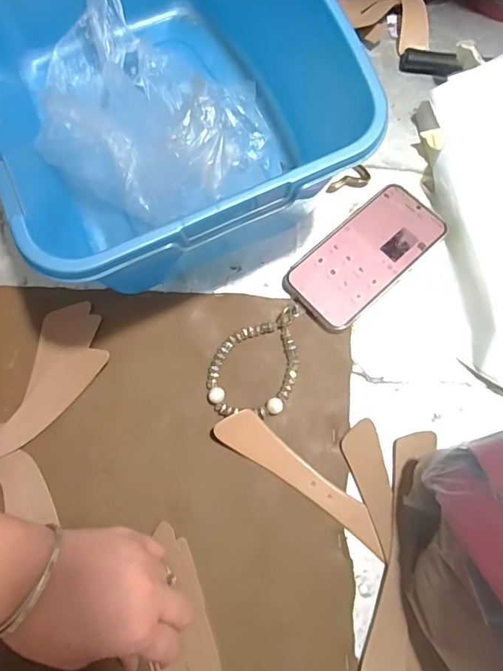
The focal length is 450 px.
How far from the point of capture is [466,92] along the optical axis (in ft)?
1.431

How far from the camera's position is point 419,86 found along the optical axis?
18.88 inches

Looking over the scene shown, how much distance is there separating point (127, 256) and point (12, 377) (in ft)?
0.644

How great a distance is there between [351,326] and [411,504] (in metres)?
0.150

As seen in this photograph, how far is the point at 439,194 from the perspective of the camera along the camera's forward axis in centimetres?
42.9

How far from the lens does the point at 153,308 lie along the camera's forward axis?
0.410m

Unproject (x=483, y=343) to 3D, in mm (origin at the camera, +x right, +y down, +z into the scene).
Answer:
(205, 4, 411)

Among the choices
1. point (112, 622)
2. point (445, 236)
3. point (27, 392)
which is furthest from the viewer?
point (445, 236)

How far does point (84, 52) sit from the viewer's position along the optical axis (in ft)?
1.507

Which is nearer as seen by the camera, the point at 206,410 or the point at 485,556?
the point at 485,556

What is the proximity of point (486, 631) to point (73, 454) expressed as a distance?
0.310m

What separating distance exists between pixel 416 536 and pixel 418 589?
39 millimetres

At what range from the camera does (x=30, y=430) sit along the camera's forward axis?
38.4cm

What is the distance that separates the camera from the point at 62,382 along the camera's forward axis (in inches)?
15.41

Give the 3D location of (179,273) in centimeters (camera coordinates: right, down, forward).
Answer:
(-6.8, -6.0, 41.4)

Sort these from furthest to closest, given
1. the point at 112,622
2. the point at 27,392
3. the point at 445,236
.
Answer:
1. the point at 445,236
2. the point at 27,392
3. the point at 112,622

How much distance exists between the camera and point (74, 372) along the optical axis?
1.288 ft

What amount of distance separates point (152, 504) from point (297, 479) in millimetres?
121

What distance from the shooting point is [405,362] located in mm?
418

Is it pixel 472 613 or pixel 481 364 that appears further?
pixel 481 364

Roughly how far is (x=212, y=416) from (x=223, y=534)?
0.299 feet

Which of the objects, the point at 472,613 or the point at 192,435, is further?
the point at 192,435

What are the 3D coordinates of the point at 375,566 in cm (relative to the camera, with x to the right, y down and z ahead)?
(9.7, 17.8, 38.4)
